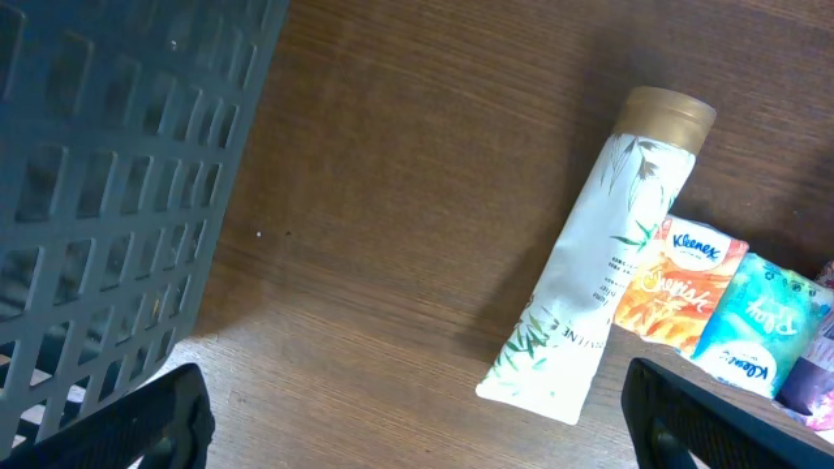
To drag a selection box from the center of the smooth brown-capped tube to the center of the teal pack in top-origin pixel coordinates, would the y displacement be positive or negative?
Answer: positive
If rows were numbered upward starting from the bottom edge, which of the smooth brown-capped tube or the teal pack would be in a lower-numbered row?
Answer: the teal pack
